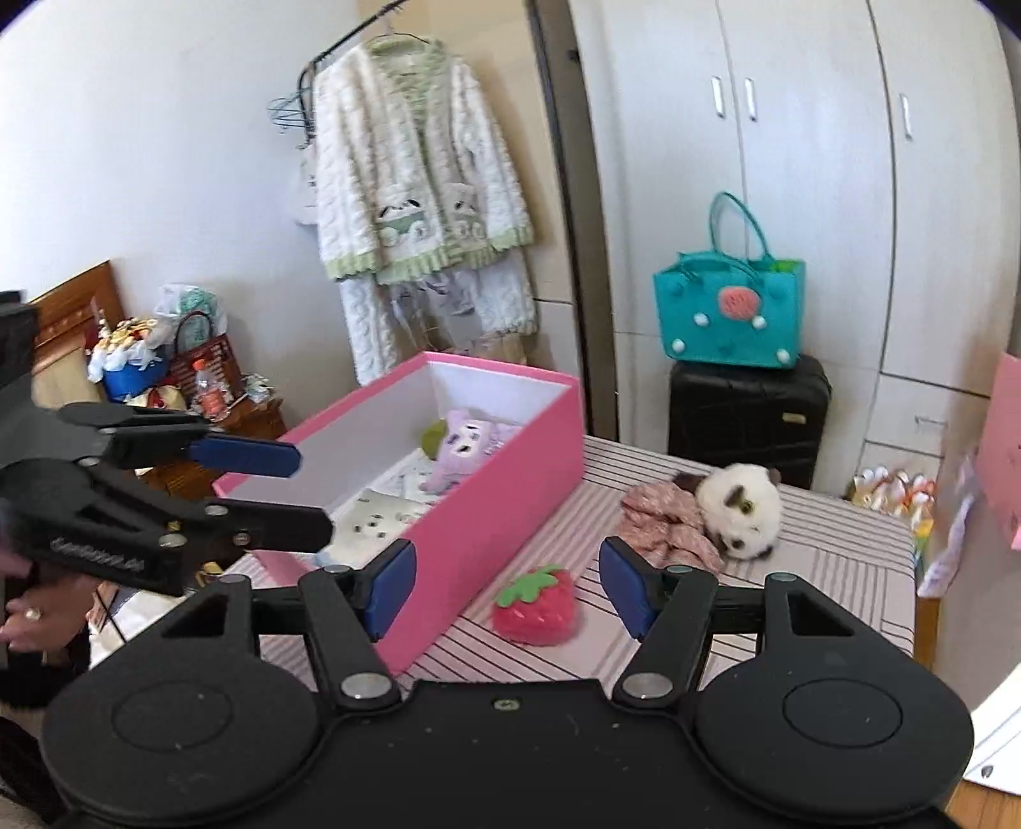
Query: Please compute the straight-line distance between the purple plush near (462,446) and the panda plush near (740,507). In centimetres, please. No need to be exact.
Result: 27 cm.
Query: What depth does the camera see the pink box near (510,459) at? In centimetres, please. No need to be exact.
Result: 36 cm.
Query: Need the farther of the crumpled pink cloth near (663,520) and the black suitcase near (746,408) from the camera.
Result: The black suitcase.
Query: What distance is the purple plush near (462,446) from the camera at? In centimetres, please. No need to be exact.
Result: 47 cm.
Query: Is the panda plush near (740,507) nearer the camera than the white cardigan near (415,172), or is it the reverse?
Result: The panda plush.
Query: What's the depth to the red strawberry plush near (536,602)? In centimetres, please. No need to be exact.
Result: 32 cm.
